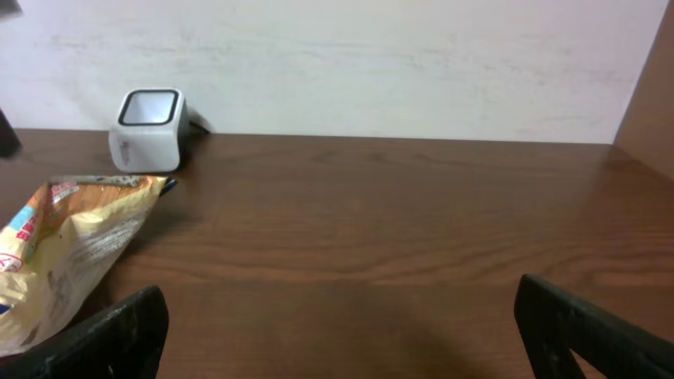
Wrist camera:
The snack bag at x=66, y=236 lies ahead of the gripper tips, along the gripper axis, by 152 millimeters.
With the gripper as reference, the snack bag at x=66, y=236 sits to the left.
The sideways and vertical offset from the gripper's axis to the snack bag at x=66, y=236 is 211 millimeters to the left and 73 millimeters down.
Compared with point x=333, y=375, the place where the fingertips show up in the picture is higher.
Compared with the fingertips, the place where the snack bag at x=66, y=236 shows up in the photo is higher.
